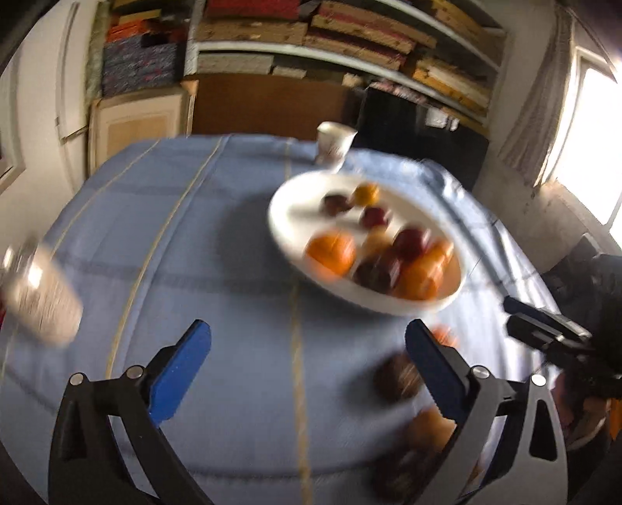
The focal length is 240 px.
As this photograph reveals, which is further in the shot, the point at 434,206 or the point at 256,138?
the point at 256,138

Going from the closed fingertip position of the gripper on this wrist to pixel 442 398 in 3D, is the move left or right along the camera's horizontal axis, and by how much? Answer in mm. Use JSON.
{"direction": "right", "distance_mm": 50}

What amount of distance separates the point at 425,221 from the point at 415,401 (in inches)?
10.55

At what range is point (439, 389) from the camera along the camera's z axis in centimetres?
7.0

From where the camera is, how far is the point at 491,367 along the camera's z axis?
0.196 meters

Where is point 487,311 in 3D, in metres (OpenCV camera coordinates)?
(0.252, 0.078, 0.260)

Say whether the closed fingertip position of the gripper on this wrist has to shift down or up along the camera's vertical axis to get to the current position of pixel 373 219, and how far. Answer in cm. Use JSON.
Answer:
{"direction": "up", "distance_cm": 8.2}

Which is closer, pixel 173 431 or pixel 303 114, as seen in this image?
pixel 173 431

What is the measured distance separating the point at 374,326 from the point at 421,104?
1.316 meters

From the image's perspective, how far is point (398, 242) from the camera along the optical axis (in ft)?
0.783

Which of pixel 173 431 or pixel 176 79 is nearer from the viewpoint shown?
pixel 173 431

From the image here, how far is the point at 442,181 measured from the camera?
550 mm

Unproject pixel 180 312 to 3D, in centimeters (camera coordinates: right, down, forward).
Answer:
(-11.2, 5.0, 18.6)

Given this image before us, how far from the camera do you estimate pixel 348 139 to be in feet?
1.357

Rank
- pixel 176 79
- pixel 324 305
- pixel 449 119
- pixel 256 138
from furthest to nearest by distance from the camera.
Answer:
pixel 449 119 → pixel 176 79 → pixel 256 138 → pixel 324 305

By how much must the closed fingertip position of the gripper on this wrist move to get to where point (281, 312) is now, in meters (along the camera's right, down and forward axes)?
(-0.023, 0.016, 0.079)

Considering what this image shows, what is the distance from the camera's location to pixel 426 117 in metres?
1.053

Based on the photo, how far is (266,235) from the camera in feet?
0.915

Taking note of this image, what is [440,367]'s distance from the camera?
0.073 meters

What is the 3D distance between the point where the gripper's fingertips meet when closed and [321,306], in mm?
94

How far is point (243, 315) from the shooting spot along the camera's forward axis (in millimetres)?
200

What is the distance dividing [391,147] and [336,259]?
1209 millimetres

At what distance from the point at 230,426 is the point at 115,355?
113mm

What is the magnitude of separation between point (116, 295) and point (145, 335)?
59mm

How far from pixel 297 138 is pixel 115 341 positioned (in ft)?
4.062

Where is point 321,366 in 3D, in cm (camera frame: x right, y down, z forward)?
(1.1, 8.9, 18.0)

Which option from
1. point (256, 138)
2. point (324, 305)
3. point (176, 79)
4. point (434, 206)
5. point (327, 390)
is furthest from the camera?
point (176, 79)
